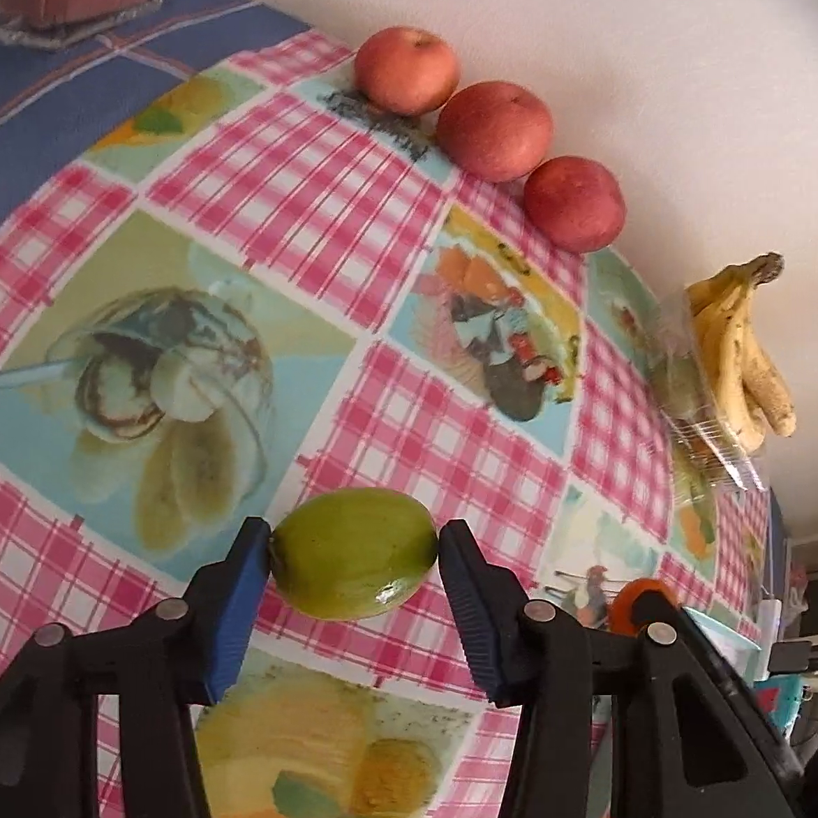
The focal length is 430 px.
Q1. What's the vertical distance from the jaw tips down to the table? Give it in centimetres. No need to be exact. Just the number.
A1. 2

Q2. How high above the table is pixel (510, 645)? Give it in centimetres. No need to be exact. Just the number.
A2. 9

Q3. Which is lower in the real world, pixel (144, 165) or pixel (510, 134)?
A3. pixel (144, 165)

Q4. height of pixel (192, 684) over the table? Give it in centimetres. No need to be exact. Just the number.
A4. 7

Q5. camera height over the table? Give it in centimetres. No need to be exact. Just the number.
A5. 15

